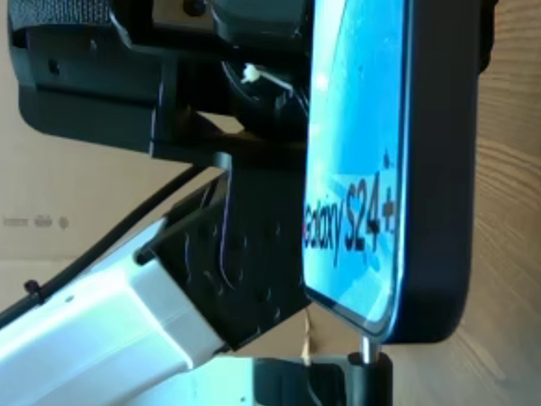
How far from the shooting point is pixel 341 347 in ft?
2.833

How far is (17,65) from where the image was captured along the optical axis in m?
0.236

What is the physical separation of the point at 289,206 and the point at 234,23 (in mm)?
101

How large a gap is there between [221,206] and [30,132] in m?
0.631

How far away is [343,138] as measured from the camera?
0.085m

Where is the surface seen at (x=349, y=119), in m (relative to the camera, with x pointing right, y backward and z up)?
(0.011, -0.081, 0.011)

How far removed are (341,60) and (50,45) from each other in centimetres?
16.8

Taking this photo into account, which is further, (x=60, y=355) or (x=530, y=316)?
(x=530, y=316)

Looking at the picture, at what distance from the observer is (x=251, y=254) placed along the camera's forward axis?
0.238 metres

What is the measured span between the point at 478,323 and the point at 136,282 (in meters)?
0.318

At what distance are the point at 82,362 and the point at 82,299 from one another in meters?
0.027

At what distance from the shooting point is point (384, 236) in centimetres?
6.0

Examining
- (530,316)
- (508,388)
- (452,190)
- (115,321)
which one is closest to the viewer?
(452,190)

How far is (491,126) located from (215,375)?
329.6 cm

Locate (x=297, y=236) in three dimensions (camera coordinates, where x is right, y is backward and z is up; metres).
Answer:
(0.011, -0.236, -0.013)

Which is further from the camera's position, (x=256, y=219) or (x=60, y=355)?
(x=60, y=355)

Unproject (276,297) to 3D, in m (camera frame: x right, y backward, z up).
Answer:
(0.003, -0.243, -0.038)

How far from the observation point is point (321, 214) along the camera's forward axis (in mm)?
101

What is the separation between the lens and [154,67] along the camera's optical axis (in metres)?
0.234

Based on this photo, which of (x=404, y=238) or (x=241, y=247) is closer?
(x=404, y=238)

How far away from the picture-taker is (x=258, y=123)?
255mm

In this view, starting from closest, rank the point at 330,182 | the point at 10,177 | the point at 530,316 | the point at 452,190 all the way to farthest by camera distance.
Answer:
the point at 452,190 < the point at 330,182 < the point at 530,316 < the point at 10,177

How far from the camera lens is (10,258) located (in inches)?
32.56
